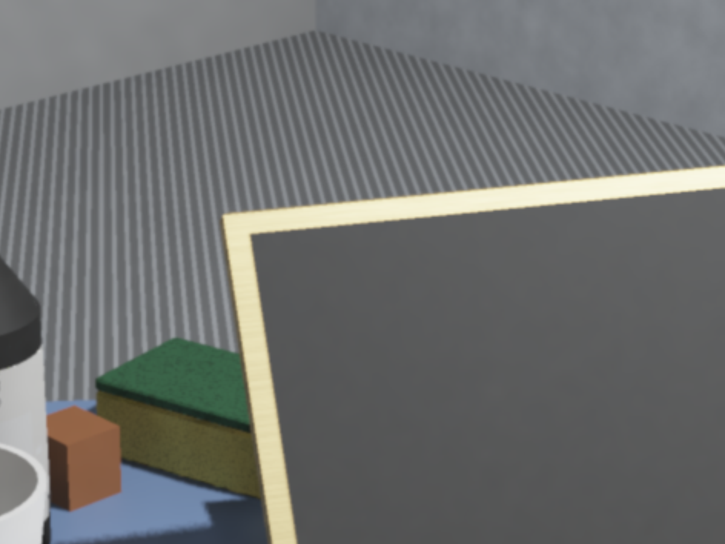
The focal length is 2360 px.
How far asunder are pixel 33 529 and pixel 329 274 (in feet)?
0.482

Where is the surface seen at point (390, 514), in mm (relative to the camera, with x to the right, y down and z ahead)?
(11, 91, 882)

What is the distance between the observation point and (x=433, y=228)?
912 millimetres

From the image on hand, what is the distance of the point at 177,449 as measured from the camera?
1108 mm

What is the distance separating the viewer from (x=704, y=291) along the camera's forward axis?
935 millimetres

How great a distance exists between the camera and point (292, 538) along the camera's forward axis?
0.871 meters

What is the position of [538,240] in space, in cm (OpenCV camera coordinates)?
(6.9, -1.2, 92.2)

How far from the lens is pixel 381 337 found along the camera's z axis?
2.943 feet

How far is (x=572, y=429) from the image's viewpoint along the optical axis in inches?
35.74

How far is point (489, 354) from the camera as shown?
2.973ft

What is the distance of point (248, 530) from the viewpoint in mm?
1062

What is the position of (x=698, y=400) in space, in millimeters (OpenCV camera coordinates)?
(131, 50, 924)

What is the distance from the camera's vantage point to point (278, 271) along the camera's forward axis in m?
0.893
